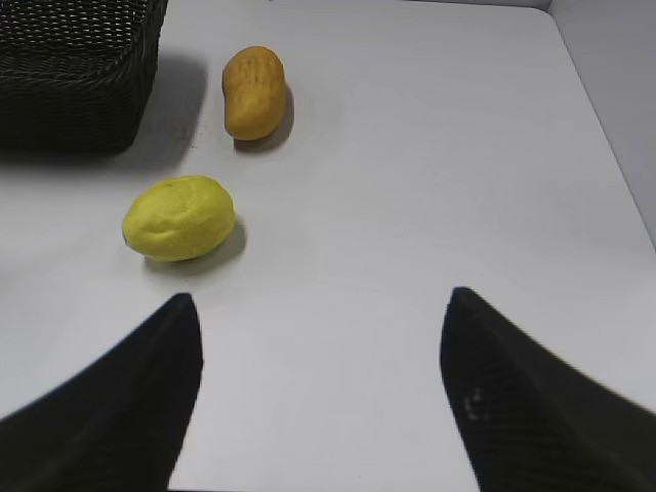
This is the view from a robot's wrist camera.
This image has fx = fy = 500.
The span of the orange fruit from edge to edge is 0.062m.
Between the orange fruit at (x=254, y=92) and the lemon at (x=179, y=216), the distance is 0.161m.
